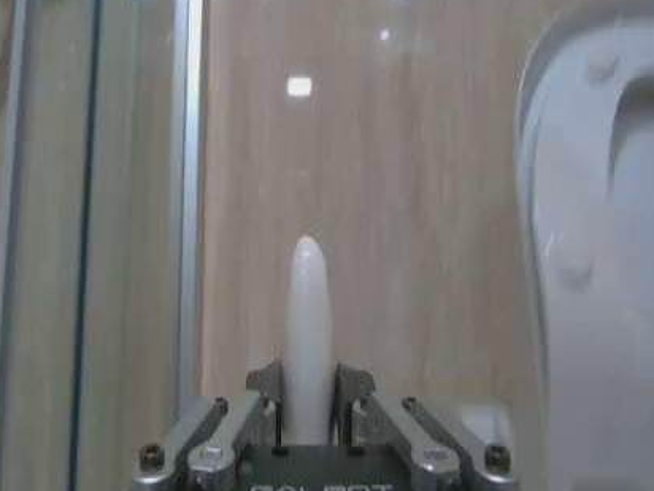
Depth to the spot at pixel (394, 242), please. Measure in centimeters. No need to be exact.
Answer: 85
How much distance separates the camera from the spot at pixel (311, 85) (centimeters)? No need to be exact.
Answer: 88
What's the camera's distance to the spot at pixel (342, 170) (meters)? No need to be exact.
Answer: 0.86
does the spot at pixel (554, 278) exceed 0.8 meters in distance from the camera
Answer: no
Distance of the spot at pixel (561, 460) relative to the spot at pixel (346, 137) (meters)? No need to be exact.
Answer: 0.50
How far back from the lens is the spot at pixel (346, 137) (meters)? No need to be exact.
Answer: 0.87
